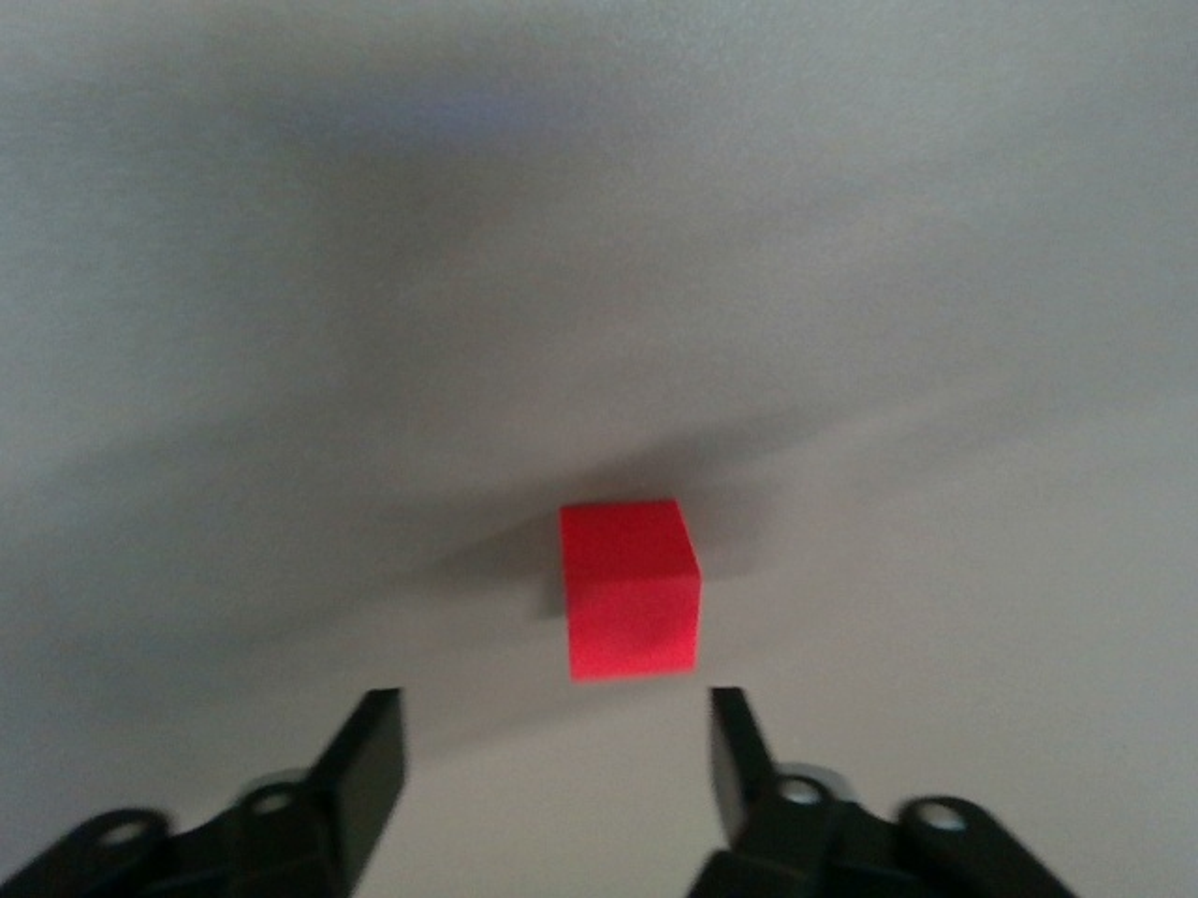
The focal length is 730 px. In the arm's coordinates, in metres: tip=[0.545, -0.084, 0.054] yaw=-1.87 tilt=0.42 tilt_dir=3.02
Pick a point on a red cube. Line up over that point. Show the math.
Red cube: pixel (633, 580)
Going straight down, the gripper lands at: (548, 545)
Gap right in the picture ≈ 0.022 m
Gap up in the picture ≈ 0.015 m (measured in the arm's xy plane; from this camera angle, the point appears below the landing spot)
Picture right, in the arm's axes = (cos(yaw), sin(yaw)) = (cos(-1.87), sin(-1.87)) = (-0.295, -0.956)
Picture up, in the arm's axes = (-sin(yaw), cos(yaw)) = (0.956, -0.295)
Move = gap right × picture right + gap up × picture up = 0.022 × (-0.295, -0.956) + 0.015 × (0.956, -0.295) = (0.008, -0.025) m
New position = tip + move = (0.545, -0.084) + (0.008, -0.025) = (0.553, -0.109) m
Distance to move = √(0.008² + (-0.025)²) = 0.026 m
Lined up to begin with (within 0.02 m)? 0.026 ≥ 0.02, so no
